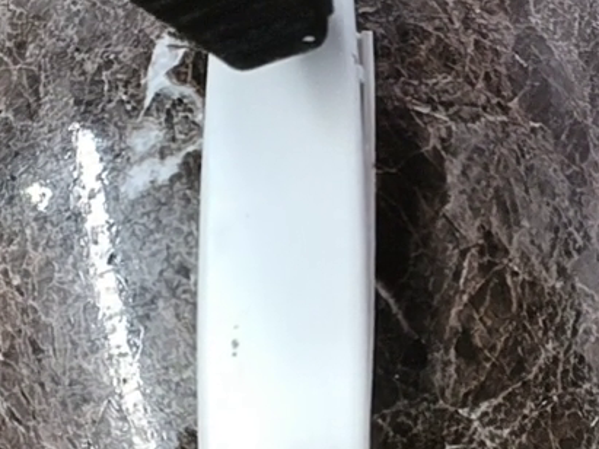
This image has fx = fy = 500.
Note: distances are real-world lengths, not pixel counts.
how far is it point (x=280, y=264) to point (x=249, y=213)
0.4 inches.
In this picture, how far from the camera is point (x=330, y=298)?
3.1 inches.
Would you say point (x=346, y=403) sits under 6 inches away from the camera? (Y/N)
Y.
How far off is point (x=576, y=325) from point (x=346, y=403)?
2.4 inches.
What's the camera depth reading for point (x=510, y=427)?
3.8 inches.
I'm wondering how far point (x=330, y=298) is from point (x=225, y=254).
0.7 inches.
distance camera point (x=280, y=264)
3.2 inches.
